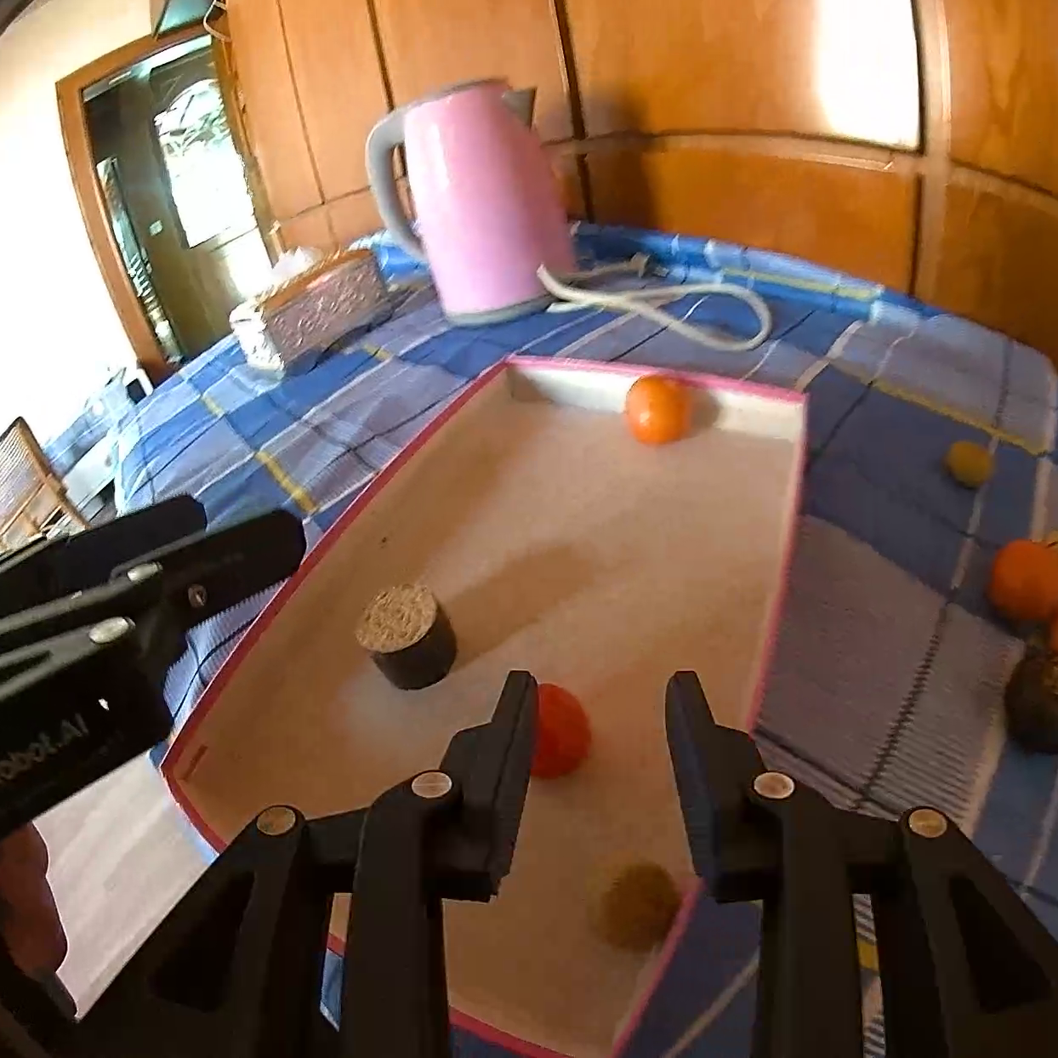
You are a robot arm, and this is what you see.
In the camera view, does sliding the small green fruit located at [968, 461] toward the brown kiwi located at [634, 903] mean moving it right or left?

left

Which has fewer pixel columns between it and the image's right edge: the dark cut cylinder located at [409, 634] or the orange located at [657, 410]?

the orange

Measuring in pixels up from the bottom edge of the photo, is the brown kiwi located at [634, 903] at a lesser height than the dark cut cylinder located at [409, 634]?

yes

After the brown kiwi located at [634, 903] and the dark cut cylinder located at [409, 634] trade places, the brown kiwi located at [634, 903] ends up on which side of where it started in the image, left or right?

left

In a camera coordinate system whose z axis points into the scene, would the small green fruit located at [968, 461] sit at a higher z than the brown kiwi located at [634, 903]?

yes

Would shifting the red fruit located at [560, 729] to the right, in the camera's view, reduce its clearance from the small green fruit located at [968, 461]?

yes

